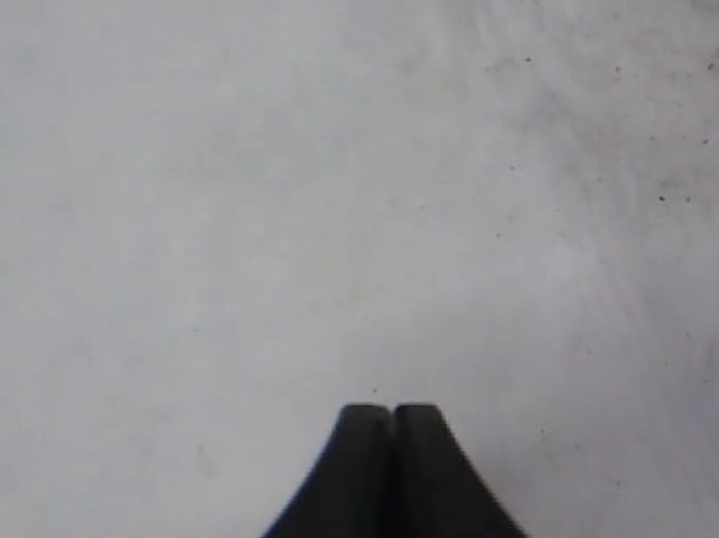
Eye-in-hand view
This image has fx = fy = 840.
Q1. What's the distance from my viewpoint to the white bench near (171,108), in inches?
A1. 11.6 inches

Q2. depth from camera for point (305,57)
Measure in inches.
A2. 11.4 inches

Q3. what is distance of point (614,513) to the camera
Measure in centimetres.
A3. 24.3 centimetres

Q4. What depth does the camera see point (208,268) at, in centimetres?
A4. 27.8 centimetres

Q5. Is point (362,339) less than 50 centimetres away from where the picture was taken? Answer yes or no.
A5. yes

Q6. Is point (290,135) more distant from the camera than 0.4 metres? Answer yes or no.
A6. no

